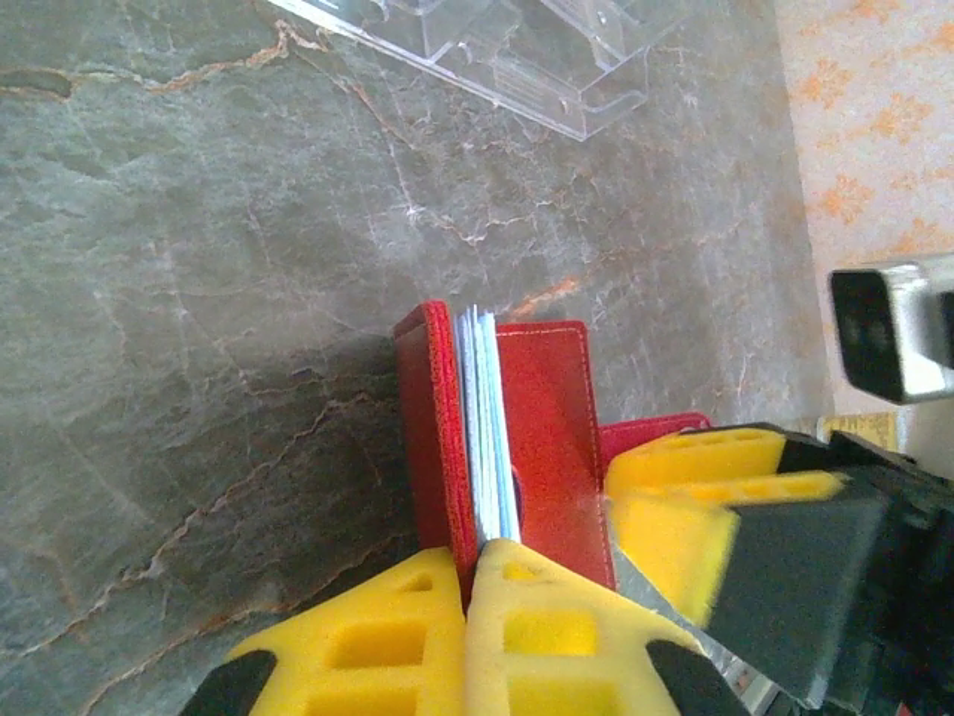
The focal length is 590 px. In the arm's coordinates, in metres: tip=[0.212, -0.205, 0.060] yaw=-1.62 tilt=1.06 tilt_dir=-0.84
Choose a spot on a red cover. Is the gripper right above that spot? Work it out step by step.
Red cover: at (544, 433)
Going straight down, the gripper lands at: (293, 555)
Gap right in the image ≈ 0.086 m
Gap up in the image ≈ 0.031 m
Image right, in the arm's axes = (cos(yaw), sin(yaw)) = (cos(-1.62), sin(-1.62)) = (-0.049, -0.999)
Image up, in the arm's axes = (-sin(yaw), cos(yaw)) = (0.999, -0.049)
Move = gap right * image right + gap up * image up = 0.086 * (-0.049, -0.999) + 0.031 * (0.999, -0.049) = (0.027, -0.087) m
New position = tip + move = (0.212, -0.205) + (0.027, -0.087) = (0.239, -0.292) m
Distance to move = sqrt(0.027^2 + (-0.087)^2) = 0.091 m
Lined up (within 0.02 m)? 0.091 >= 0.02, so no
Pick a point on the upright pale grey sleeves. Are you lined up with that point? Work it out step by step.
Upright pale grey sleeves: at (485, 404)
Going straight down, the gripper lands at: (293, 555)
Gap right in the image ≈ 0.004 m
Gap up in the image ≈ 0.028 m
Image right, in the arm's axes = (cos(yaw), sin(yaw)) = (cos(-1.62), sin(-1.62)) = (-0.049, -0.999)
Image up, in the arm's axes = (-sin(yaw), cos(yaw)) = (0.999, -0.049)
Move = gap right * image right + gap up * image up = 0.004 * (-0.049, -0.999) + 0.028 * (0.999, -0.049) = (0.028, -0.005) m
New position = tip + move = (0.212, -0.205) + (0.028, -0.005) = (0.240, -0.210) m
Distance to move = sqrt(0.028^2 + (-0.005)^2) = 0.028 m
Lined up (within 0.02 m)? 0.028 >= 0.02, so no
